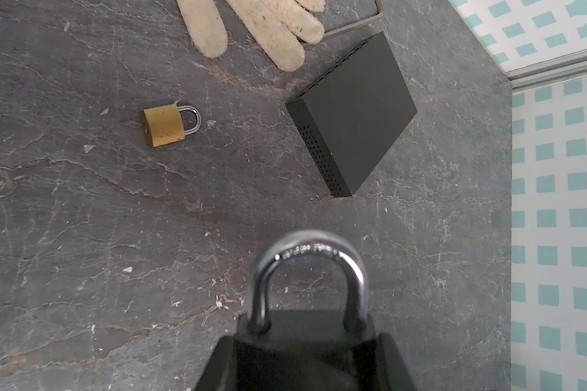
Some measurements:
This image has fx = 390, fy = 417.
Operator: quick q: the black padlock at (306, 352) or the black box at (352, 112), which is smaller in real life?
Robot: The black padlock.
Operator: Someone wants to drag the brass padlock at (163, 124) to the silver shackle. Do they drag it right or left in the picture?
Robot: Right.
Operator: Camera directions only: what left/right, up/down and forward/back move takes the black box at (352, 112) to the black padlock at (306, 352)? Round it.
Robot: Left 5 centimeters, then down 7 centimeters, then back 30 centimeters.
